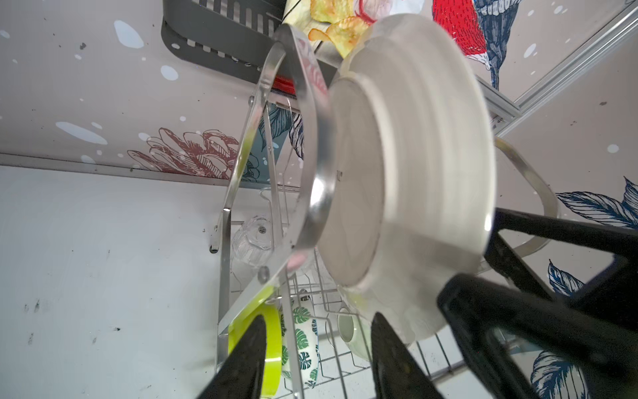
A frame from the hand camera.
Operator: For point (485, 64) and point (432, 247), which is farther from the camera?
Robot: point (485, 64)
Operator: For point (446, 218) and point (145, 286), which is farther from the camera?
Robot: point (145, 286)
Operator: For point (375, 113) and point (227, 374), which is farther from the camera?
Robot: point (375, 113)
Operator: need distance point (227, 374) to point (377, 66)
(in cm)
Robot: 14.0
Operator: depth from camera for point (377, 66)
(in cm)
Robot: 12.2
